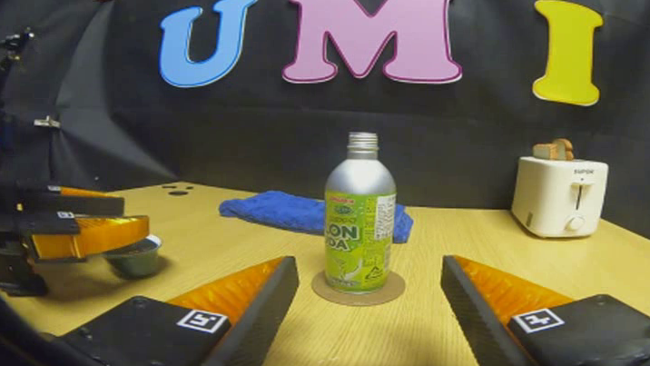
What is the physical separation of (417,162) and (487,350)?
1.655 feet

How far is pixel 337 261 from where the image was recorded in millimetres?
251

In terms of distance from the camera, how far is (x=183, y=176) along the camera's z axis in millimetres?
730

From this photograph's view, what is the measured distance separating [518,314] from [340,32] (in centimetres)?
56.7

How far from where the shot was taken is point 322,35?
1.582 feet

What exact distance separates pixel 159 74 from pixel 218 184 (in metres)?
0.40

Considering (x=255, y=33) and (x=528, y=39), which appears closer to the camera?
(x=528, y=39)

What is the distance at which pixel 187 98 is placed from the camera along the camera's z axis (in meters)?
0.61

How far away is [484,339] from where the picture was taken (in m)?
0.07

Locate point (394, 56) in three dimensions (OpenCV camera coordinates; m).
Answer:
(0.125, -0.276, 0.465)

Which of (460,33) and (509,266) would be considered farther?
(460,33)

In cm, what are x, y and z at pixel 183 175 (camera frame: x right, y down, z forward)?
(-42.3, -1.9, 72.8)

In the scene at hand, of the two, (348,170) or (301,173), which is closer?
(348,170)

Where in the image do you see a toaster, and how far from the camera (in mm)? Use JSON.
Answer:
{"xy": [559, 194], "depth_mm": 313}

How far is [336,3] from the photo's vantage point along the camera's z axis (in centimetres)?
44.5

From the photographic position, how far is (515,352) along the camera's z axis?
0.160ft

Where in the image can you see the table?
(641, 267)

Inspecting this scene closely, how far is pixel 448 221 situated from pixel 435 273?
0.21m

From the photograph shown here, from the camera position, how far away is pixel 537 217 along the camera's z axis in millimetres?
348
